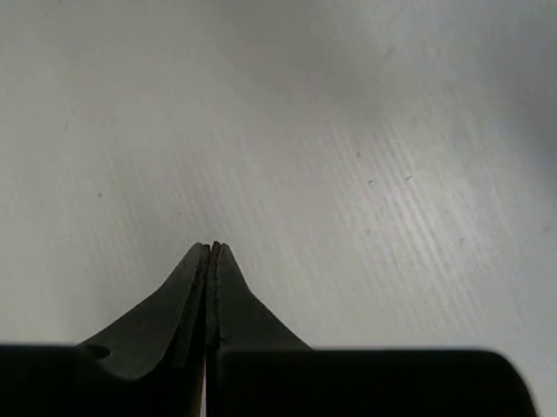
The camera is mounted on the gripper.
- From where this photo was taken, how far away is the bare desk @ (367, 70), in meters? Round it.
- about 0.26m
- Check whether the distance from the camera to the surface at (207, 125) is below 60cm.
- yes
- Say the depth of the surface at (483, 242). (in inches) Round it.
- about 10in
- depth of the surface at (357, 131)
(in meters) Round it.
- about 0.25m
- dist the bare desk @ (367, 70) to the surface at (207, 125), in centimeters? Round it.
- about 8cm
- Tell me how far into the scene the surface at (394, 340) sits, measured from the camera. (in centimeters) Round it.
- about 25cm
